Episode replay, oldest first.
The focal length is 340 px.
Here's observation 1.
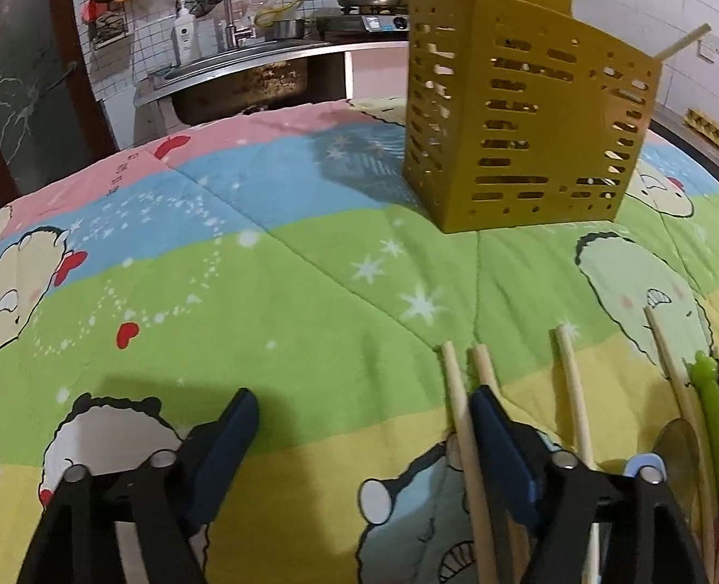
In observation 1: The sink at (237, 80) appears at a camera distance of 767 millimetres.
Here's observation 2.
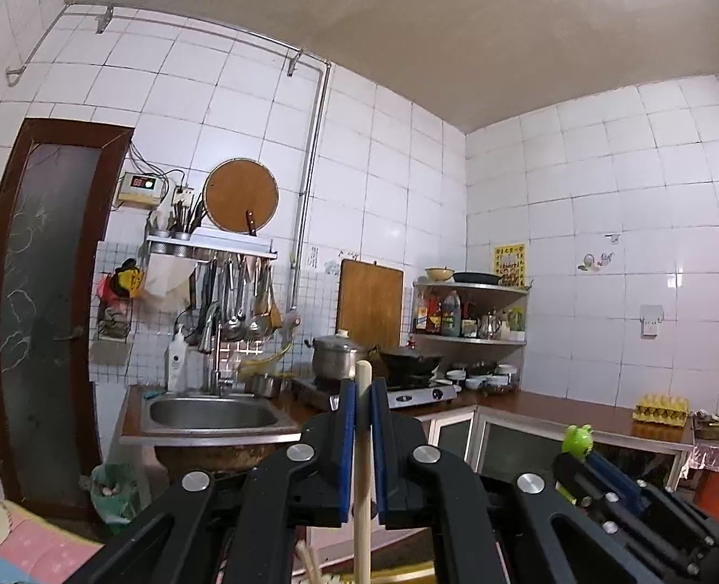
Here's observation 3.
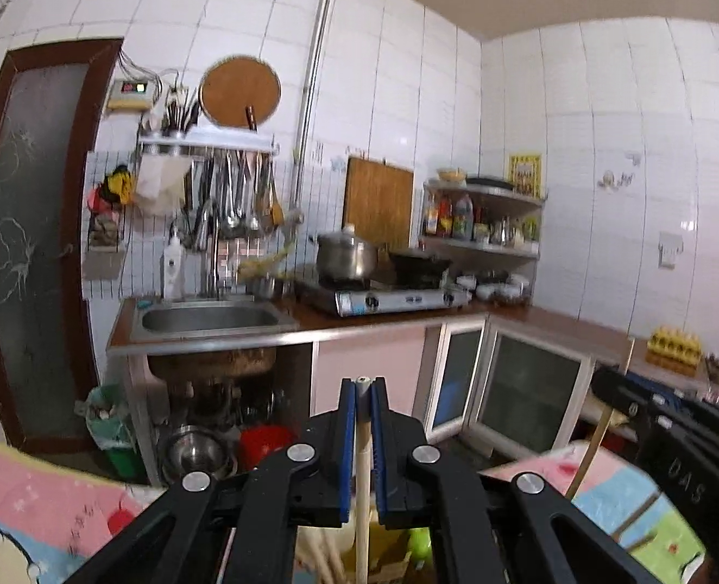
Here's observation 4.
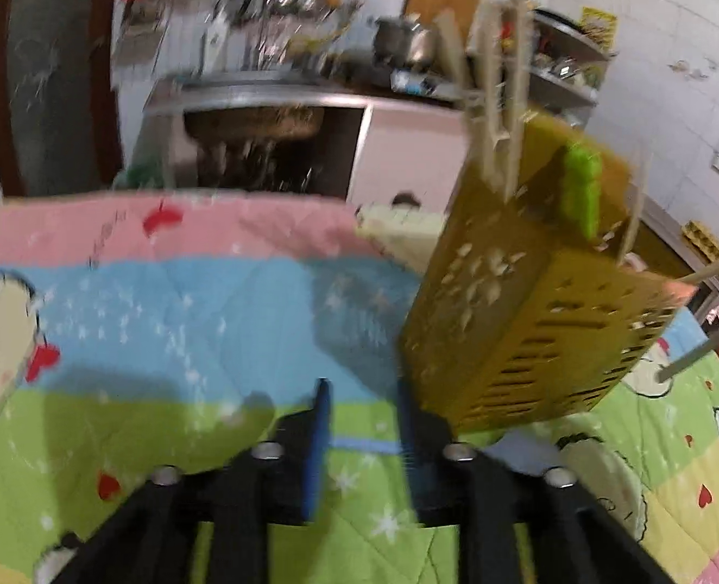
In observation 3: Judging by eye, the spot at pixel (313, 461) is 75 millimetres from the camera.
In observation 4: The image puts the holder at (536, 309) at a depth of 108 millimetres.
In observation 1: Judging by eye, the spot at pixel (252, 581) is 72 millimetres from the camera.
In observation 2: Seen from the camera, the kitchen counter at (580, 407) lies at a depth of 1411 millimetres.
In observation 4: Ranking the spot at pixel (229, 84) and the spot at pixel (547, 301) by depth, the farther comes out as the spot at pixel (229, 84).
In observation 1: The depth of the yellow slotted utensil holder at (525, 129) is 139 millimetres.
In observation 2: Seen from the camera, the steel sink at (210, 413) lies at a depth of 1048 millimetres.
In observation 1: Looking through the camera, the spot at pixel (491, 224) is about 181 millimetres away.
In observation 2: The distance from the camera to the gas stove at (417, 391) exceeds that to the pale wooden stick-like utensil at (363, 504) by 1310 millimetres.
